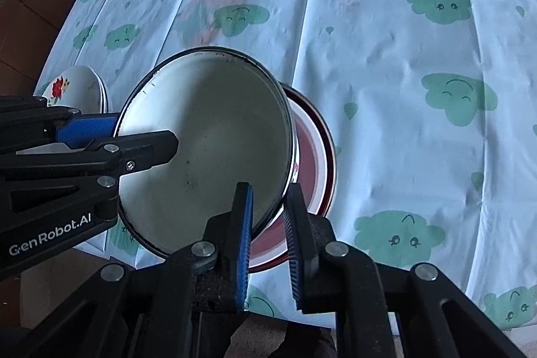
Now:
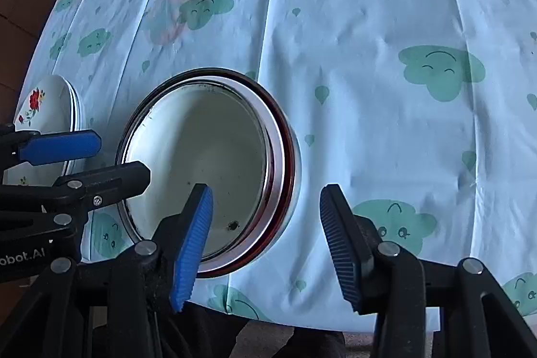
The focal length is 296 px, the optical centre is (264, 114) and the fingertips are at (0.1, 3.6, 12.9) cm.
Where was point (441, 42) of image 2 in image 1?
[460, 71]
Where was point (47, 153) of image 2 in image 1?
[82, 135]
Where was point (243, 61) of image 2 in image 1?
[277, 72]
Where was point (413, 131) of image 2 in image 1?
[430, 150]
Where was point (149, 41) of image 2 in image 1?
[181, 42]
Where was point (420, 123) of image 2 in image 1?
[436, 143]
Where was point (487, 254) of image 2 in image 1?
[487, 267]
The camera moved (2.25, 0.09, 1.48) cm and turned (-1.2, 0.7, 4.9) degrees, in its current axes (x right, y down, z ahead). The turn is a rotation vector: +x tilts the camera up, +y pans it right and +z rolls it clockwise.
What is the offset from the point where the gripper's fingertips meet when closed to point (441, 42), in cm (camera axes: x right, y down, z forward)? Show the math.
In image 1: (460, 71)
Lens distortion: too large to triangulate
Estimated depth ≈ 19.4 cm
Right of the camera ≈ 13.7 cm
Down from the camera ≈ -5.6 cm
Offset = (right, down, depth) - fingertips = (13.7, -5.6, 19.4) - (0.1, 3.6, 12.9) = (13.6, -9.2, 6.5) cm
Would the fingertips close on that exact spot? no
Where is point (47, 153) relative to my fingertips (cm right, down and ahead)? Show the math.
In image 1: (82, 135)
Lens distortion: too large to triangulate
Estimated depth ≈ 14.6 cm
Right of the camera ≈ -13.4 cm
Down from the camera ≈ 2.4 cm
Offset = (right, down, depth) - fingertips = (-13.4, 2.4, 14.6) - (0.1, 3.6, 12.9) = (-13.5, -1.2, 1.7) cm
Would the fingertips close on that exact spot? no
